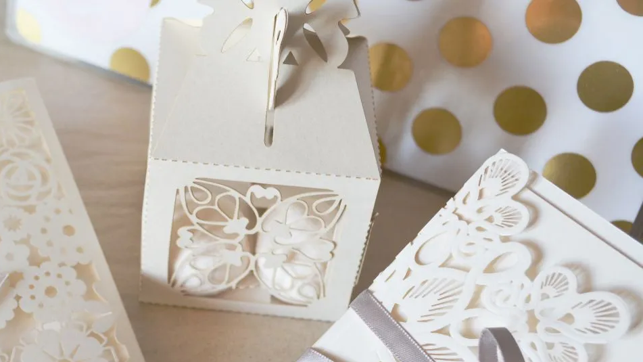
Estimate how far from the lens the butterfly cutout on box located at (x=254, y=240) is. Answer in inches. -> Estimated at 12.1 in.
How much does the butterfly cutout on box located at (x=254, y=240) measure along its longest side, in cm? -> Looks like 3.9 cm.
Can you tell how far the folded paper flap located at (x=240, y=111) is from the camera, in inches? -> Maybe 11.3 in.
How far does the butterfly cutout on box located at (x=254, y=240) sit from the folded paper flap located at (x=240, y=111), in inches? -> Close to 1.4 in.
